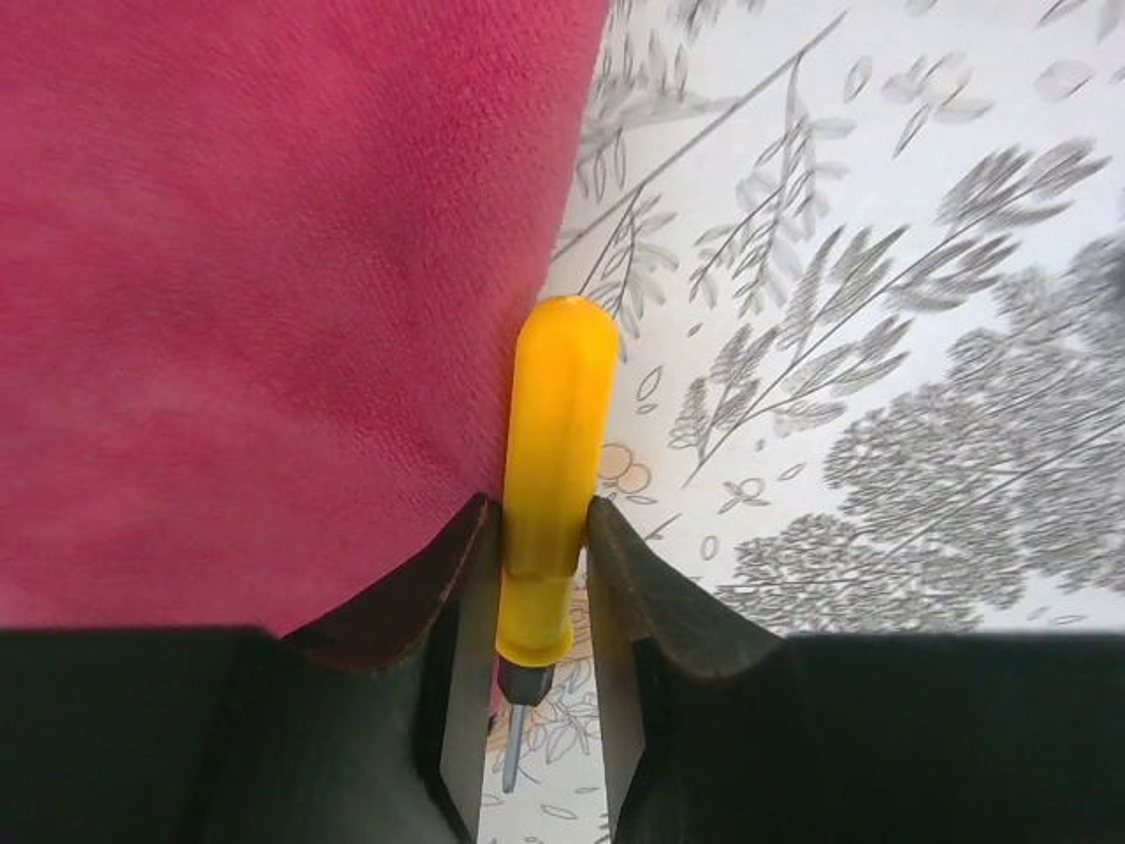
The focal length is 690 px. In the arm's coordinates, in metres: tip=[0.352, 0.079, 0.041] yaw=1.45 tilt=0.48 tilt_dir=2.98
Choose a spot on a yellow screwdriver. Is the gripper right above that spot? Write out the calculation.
Yellow screwdriver: at (568, 338)
Spot straight below the gripper: (542, 511)
Error right in the picture ≈ 0.004 m
Error up in the picture ≈ 0.045 m
Picture right, in the arm's axes = (cos(yaw), sin(yaw)) = (cos(1.45), sin(1.45)) = (0.121, 0.993)
Picture up, in the arm's axes = (-sin(yaw), cos(yaw)) = (-0.993, 0.121)
Move = error right × picture right + error up × picture up = 0.004 × (0.121, 0.993) + 0.045 × (-0.993, 0.121) = (-0.044, 0.009) m
Goal = tip + move = (0.352, 0.079) + (-0.044, 0.009) = (0.308, 0.088) m
Distance to move = √((-0.044)² + 0.009²) = 0.045 m
Lined up (within 0.02 m)? 0.045 ≥ 0.02, so no
